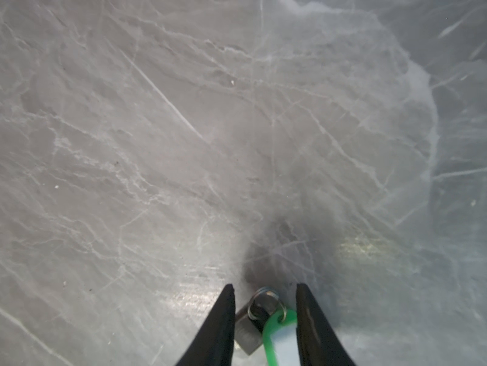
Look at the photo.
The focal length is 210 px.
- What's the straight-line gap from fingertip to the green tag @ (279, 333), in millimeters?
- The Euclidean distance from the gripper fingertips to the green tag @ (279, 333) is 21 millimeters.
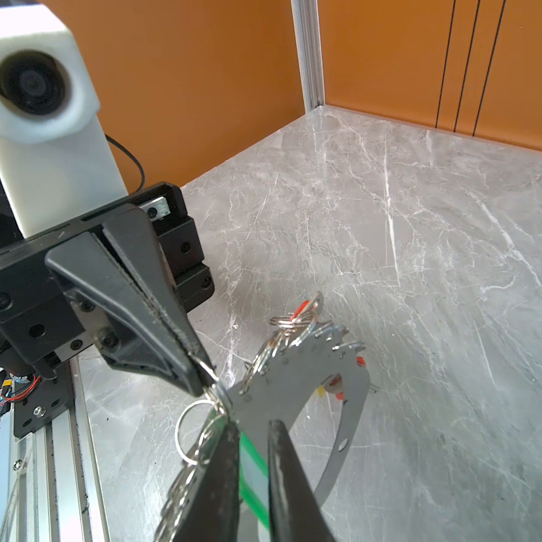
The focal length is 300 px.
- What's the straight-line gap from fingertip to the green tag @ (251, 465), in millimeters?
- The Euclidean distance from the gripper fingertips to the green tag @ (251, 465) is 8 millimeters.
